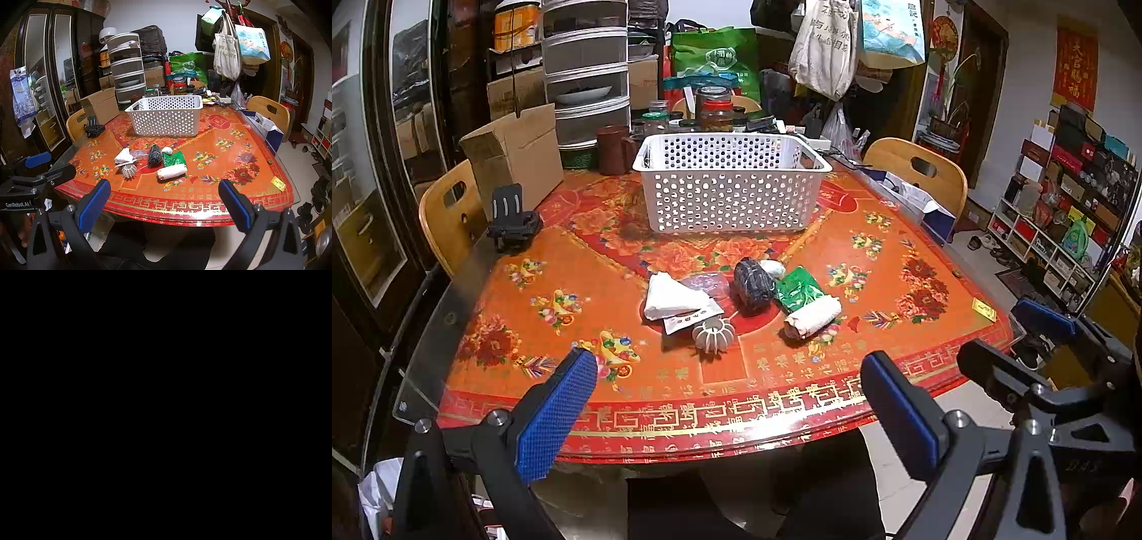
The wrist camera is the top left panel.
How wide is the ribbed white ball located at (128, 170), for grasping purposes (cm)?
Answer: approx. 4.4 cm
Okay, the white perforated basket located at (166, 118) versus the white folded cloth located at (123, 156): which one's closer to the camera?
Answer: the white folded cloth
